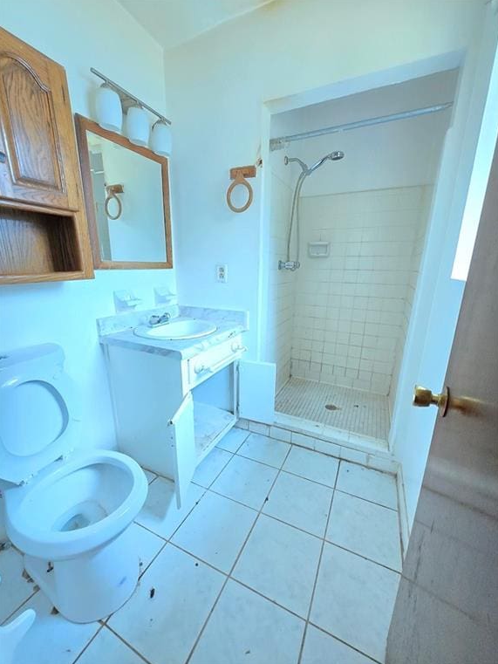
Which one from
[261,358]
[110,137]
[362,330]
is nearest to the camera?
[110,137]

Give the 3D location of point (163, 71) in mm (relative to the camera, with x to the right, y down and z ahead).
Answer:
(-523, -1595, 1579)

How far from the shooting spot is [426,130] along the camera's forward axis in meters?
1.83

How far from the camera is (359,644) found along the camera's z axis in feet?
2.81

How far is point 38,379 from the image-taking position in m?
1.00

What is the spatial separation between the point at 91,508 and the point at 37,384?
59cm

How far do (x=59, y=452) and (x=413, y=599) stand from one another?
125cm

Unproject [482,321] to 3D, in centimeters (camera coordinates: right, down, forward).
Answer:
(42, -2, 47)

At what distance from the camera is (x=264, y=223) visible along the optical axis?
1.63m

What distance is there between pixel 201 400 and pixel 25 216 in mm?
1480

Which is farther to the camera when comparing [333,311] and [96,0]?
[333,311]

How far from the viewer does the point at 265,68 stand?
1.36 metres

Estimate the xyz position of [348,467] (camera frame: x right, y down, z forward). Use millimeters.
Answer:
(616, 835, 1600)

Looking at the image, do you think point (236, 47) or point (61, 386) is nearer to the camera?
point (61, 386)

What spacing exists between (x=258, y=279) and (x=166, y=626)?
62.4 inches

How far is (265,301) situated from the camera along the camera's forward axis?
5.83ft

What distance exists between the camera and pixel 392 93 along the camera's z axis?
1.87 m

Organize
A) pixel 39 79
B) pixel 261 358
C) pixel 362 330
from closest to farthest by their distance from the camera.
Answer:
pixel 39 79 → pixel 261 358 → pixel 362 330

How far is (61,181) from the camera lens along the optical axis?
1008mm

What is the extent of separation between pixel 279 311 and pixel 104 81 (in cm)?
171

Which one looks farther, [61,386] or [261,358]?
[261,358]

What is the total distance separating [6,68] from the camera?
0.83m

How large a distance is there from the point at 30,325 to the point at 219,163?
4.39 feet
